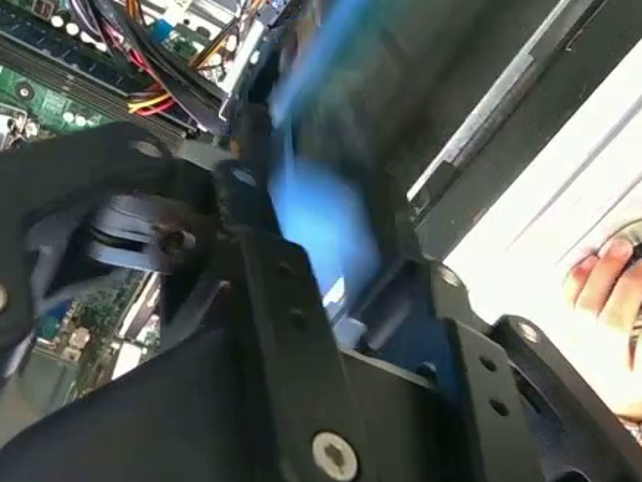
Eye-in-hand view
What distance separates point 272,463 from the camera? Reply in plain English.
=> The range from the camera to point 272,463 is 2.4 in.
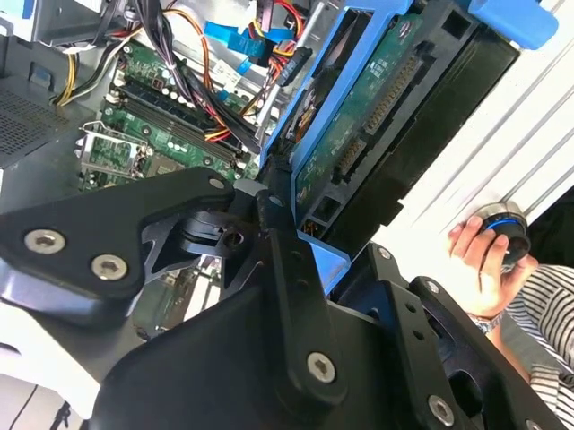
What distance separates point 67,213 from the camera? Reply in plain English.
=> The range from the camera to point 67,213 is 2.8 in.
